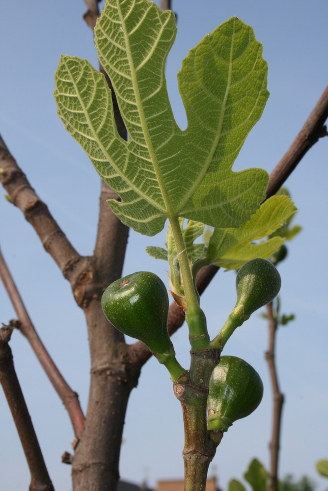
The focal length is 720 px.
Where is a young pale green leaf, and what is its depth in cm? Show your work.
Location: (249, 232)
Endpoints: (212, 262), (293, 204)
Size in pixels = sqrt((293 - 212)^2 + (262 - 204)^2) = 100 px
Physical size ≈ 5.2 cm
Depth = focal length * physical size / size in pixels = 720 * 5.2 / 100 = 37.4 cm
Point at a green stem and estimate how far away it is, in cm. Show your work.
Location: (189, 292)
Endpoints: (174, 216), (201, 348)
Size in pixels = sqrt((201 - 174)^2 + (348 - 216)^2) = 135 px
Physical size ≈ 6.0 cm
Depth = focal length * physical size / size in pixels = 720 * 6.0 / 135 = 32.0 cm
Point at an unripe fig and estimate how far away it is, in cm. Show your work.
Location: (139, 309)
Endpoints: (121, 279), (166, 352)
Size in pixels = sqrt((166 - 121)^2 + (352 - 279)^2) = 86 px
Physical size ≈ 3.8 cm
Depth = focal length * physical size / size in pixels = 720 * 3.8 / 86 = 31.8 cm
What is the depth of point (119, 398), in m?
0.49
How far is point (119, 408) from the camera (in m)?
0.48
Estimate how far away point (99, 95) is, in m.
0.33
